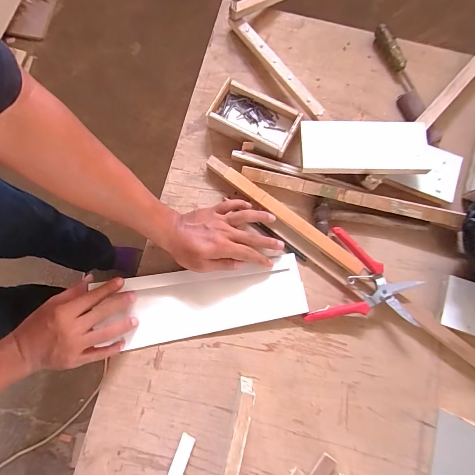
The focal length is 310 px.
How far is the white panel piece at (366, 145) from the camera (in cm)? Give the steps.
Edge pixels: (301, 147), (428, 147)
Physical size parallel to the image plane ≈ 20.0 cm
Size in pixels = 428 − 301 = 127 px
Depth = focal length × physical size ÷ size in pixels = 310 × 20.0 ÷ 127 = 48.8 cm
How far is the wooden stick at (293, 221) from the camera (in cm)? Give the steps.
Edge pixels: (206, 161), (358, 274)
Physical size parallel to the image plane ≈ 31.0 cm
Size in pixels = √((358 − 206)² + (274 − 161)²) = 189 px
Depth = focal length × physical size ÷ size in pixels = 310 × 31.0 ÷ 189 = 50.8 cm
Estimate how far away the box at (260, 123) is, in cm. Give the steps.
Edge pixels: (213, 101), (292, 138)
Physical size parallel to the image plane ≈ 15.1 cm
Size in pixels = √((292 − 213)² + (138 − 101)²) = 87 px
Depth = focal length × physical size ÷ size in pixels = 310 × 15.1 ÷ 87 = 53.8 cm
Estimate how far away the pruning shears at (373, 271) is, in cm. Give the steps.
Edge pixels: (304, 319), (414, 319)
Physical size parallel to the image plane ≈ 17.1 cm
Size in pixels = 414 − 304 = 110 px
Depth = focal length × physical size ÷ size in pixels = 310 × 17.1 ÷ 110 = 48.2 cm
